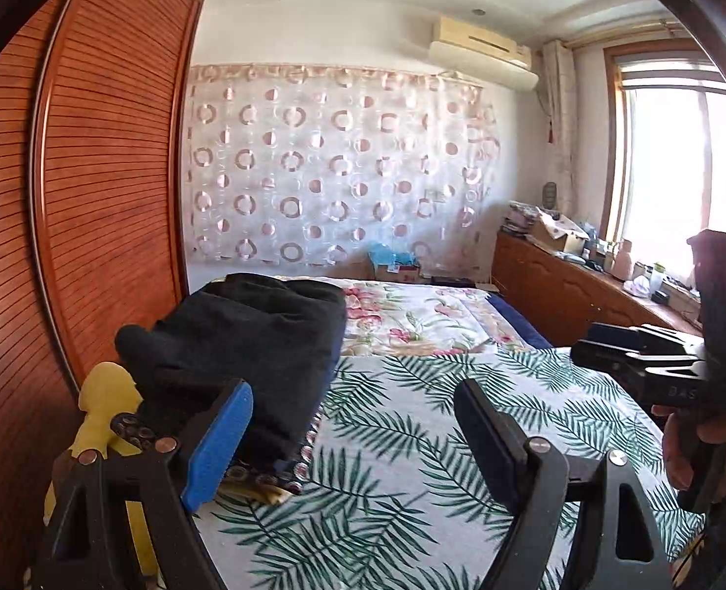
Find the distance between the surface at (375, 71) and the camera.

163.7 centimeters

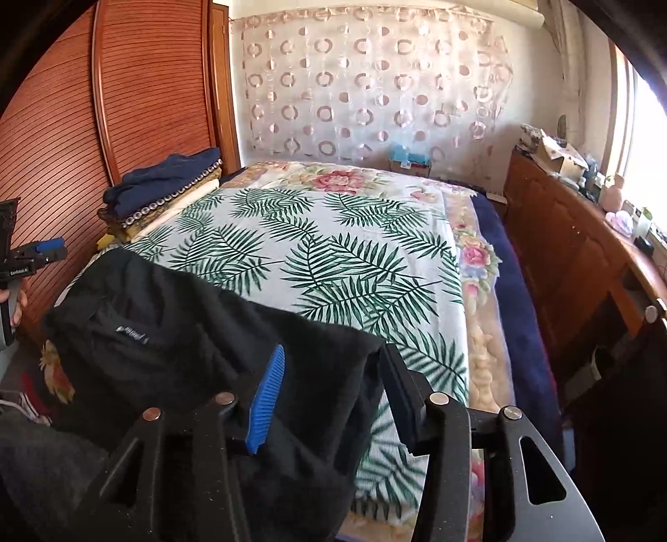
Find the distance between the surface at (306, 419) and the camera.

15.8 centimeters

